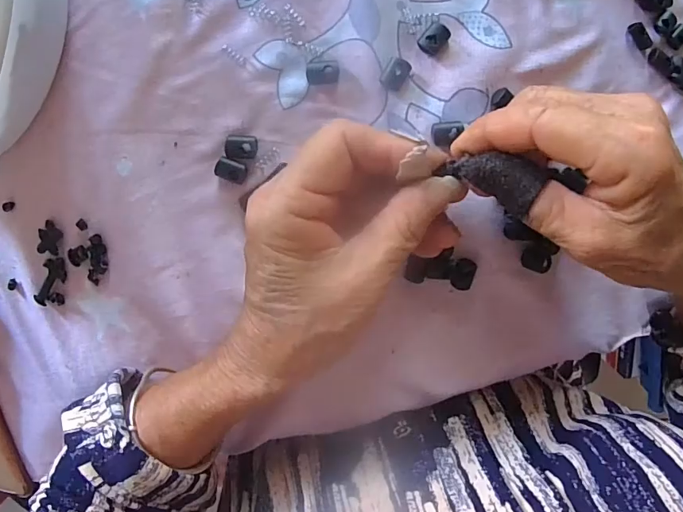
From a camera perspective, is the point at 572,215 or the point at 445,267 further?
the point at 445,267

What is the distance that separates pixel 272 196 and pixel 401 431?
0.163m

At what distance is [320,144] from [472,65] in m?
0.091

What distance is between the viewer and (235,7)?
20.4 centimetres

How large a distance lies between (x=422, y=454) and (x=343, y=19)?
0.741 ft

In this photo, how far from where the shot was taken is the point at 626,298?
0.837 feet

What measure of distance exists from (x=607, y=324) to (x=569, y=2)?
0.607 ft

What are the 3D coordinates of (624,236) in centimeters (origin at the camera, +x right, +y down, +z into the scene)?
(10.3, -0.7, 15.7)

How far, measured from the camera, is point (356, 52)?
212mm

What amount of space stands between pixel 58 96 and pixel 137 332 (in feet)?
0.434

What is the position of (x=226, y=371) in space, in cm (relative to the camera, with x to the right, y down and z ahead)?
(-5.0, 4.9, 20.3)

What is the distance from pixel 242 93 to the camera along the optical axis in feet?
0.716

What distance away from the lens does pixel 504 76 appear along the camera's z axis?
21.3cm

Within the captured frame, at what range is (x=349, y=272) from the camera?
184 millimetres

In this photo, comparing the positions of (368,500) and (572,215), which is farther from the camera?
(368,500)

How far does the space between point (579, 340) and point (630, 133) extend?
0.161 meters

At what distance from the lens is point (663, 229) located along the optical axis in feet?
0.487

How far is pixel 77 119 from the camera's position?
0.697ft

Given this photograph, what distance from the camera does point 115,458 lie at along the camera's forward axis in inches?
8.36

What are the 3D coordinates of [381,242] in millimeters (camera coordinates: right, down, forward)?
(15, -5, 187)
